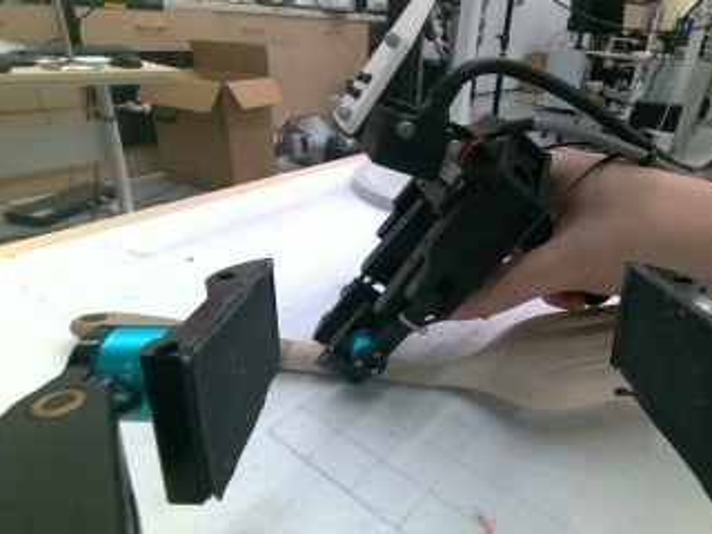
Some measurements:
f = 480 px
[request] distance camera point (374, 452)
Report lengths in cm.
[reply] 20.5cm
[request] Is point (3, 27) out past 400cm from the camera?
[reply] No
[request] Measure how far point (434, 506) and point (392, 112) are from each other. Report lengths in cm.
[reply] 15.0cm
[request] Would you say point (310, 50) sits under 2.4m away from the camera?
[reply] No
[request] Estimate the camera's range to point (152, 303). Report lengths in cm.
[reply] 31.1cm
